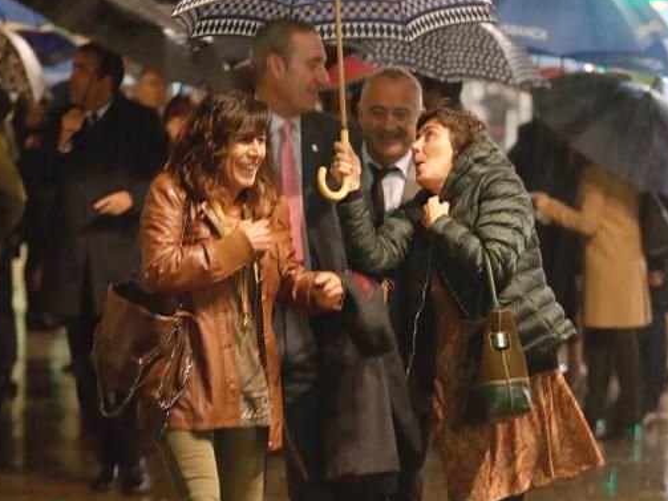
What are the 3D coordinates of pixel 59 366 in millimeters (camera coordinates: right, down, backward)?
(-1974, 830, -17683)

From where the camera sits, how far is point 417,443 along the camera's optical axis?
752 cm

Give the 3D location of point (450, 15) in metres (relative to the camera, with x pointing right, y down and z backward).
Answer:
(0.40, -0.81, -8.50)

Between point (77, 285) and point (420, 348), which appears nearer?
point (420, 348)

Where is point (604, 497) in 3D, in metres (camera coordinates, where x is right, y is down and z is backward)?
(1.26, 1.15, -11.44)

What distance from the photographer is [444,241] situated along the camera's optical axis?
729cm

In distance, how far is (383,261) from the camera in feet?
24.2

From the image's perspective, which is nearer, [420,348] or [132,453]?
[420,348]

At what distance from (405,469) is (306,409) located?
0.43m

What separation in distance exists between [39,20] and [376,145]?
28.6 ft

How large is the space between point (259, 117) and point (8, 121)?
347 inches

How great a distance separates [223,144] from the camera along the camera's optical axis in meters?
7.18

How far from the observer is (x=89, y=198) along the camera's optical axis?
36.5ft

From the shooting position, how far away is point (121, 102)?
437 inches

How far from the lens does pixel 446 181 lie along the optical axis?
7.52 meters

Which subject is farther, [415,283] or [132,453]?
[132,453]

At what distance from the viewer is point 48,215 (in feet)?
37.3

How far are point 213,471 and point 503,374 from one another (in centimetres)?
90

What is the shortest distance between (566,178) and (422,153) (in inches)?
229

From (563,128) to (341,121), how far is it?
17.3 ft

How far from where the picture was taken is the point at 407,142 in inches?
306
